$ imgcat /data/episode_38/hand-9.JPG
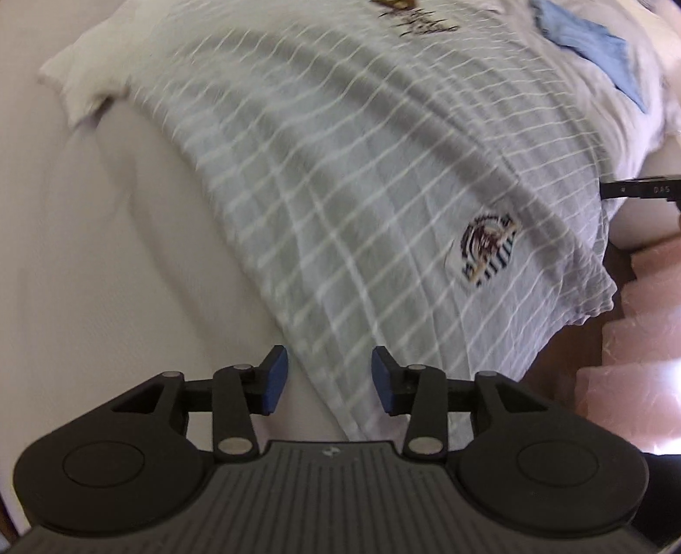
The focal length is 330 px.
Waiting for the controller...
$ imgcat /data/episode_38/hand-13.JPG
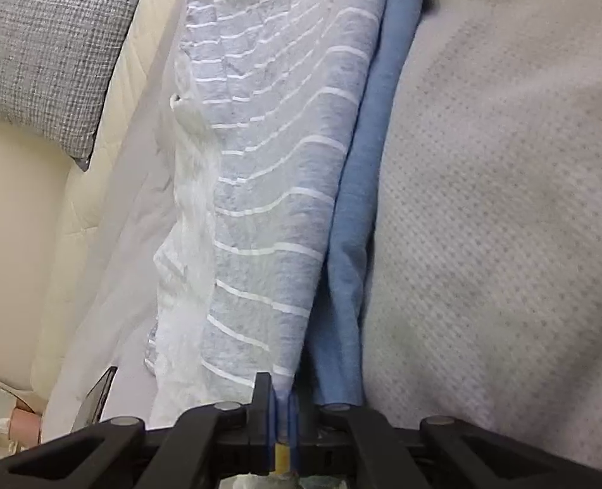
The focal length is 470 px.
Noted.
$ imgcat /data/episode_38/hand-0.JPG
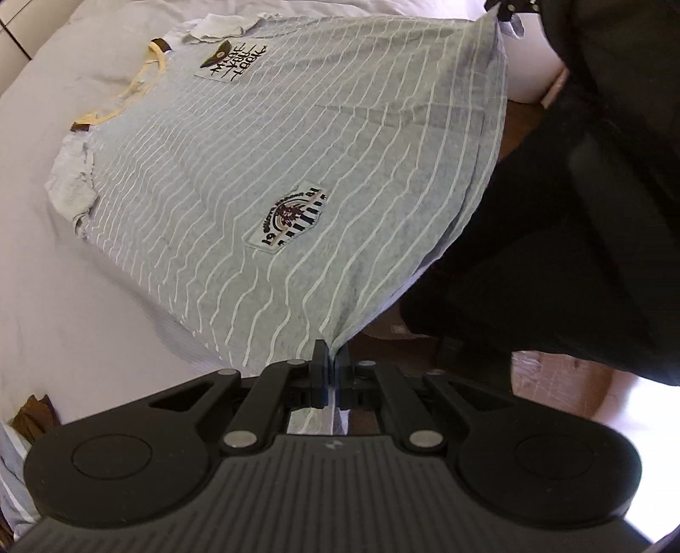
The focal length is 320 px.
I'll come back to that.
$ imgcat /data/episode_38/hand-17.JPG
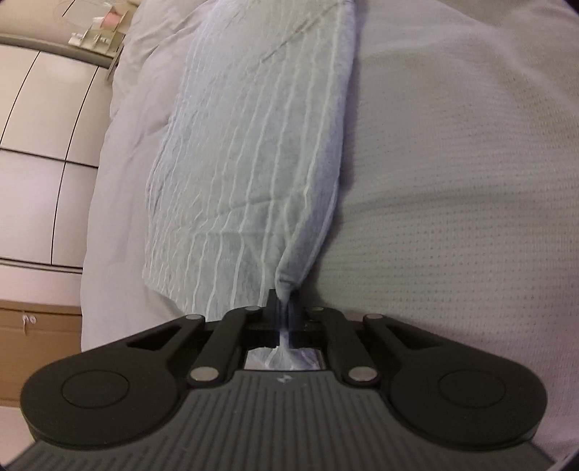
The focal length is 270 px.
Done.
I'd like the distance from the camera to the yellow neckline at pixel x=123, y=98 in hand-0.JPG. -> 16 inches.
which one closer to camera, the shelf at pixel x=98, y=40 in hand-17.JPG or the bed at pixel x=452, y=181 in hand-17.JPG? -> The bed.
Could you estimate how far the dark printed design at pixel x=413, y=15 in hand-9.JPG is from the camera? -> 12 inches.
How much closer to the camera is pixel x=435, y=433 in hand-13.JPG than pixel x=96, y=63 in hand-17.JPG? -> 54 inches.
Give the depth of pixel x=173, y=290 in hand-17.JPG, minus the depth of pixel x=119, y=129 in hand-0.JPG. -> -6 inches.
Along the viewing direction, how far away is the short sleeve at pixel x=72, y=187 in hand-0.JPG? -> 14 inches.
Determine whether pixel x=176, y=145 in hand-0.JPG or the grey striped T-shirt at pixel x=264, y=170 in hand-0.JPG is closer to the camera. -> The grey striped T-shirt at pixel x=264, y=170 in hand-0.JPG.
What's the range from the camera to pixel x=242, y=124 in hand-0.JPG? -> 13 inches.
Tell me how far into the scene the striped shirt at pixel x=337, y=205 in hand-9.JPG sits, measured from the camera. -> 8 inches.
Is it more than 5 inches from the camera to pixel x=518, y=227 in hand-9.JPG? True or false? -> True.
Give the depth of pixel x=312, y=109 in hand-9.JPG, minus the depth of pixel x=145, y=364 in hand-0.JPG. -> -3 inches.
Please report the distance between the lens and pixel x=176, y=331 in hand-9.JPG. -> 7 inches.
